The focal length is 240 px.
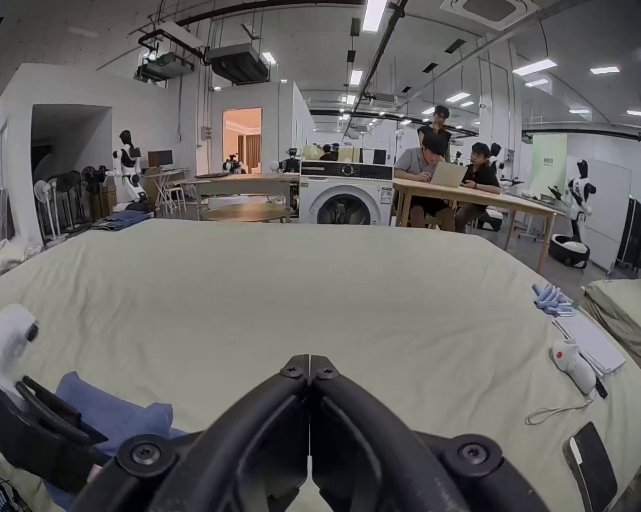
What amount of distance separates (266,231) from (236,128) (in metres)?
6.729

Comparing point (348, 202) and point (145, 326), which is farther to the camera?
point (348, 202)

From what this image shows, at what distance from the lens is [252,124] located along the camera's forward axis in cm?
601.3

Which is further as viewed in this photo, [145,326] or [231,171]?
[231,171]

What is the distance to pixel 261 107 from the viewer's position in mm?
5350

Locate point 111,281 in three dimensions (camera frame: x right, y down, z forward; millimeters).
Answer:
(-521, 66, 436)

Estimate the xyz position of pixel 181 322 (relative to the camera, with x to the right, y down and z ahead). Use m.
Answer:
(-0.238, 0.116, 0.352)

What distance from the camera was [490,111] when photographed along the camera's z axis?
176.13 inches

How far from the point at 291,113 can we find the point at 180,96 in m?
3.030

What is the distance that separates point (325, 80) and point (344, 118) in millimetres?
1914

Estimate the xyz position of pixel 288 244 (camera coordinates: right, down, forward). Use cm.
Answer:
(-10.4, -3.7, 75.7)

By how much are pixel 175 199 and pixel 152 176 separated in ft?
2.245

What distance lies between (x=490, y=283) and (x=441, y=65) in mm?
9941

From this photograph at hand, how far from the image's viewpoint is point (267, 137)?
5693mm

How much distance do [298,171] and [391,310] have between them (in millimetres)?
2567

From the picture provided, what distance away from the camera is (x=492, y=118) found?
14.687ft

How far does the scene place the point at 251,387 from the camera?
258 mm

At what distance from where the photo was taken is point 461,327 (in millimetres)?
382

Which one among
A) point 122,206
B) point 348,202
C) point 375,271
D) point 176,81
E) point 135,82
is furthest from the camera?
point 176,81

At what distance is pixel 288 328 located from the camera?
372mm

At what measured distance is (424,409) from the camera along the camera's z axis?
0.232 m

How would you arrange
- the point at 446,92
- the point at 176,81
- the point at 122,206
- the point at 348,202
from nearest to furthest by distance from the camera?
the point at 348,202 → the point at 122,206 → the point at 176,81 → the point at 446,92

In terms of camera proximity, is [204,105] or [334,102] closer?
[204,105]
